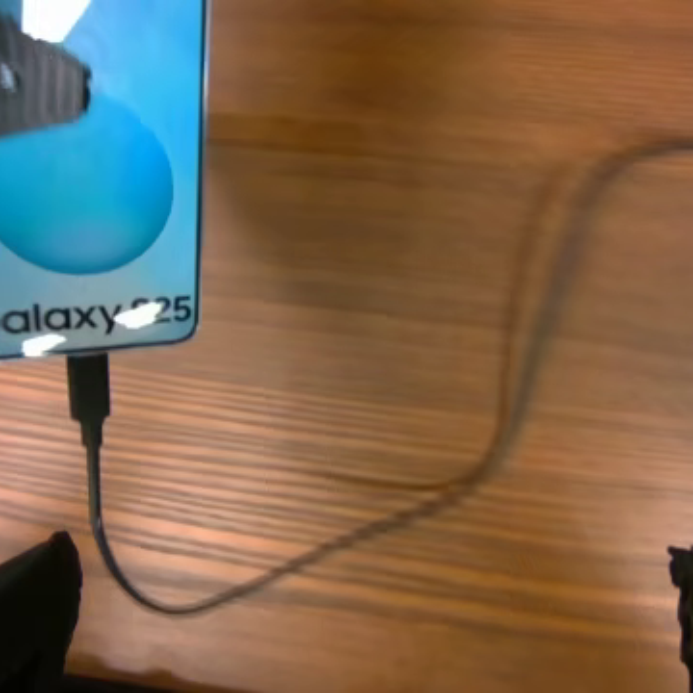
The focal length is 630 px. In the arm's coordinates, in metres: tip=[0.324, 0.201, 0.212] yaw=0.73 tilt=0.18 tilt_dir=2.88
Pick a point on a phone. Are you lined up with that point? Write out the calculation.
Phone: pixel (68, 201)
Where the gripper would land: (430, 292)
Offset right in the image ~ -0.096 m
Offset up in the image ~ 0.051 m
Image right, in the arm's axes = (cos(yaw), sin(yaw)) = (cos(0.73), sin(0.73)) = (0.745, 0.667)
Image up, in the arm's axes = (-sin(yaw), cos(yaw)) = (-0.667, 0.745)
Move = offset right * image right + offset up * image up = -0.096 * (0.745, 0.667) + 0.051 * (-0.667, 0.745) = (-0.106, -0.026) m
Goal = tip + move = (0.324, 0.201) + (-0.106, -0.026) = (0.218, 0.175) m
Distance to move = sqrt((-0.106)**2 + (-0.026)**2) = 0.109 m
Lined up (within 0.02 m)? 0.109 >= 0.02, so no
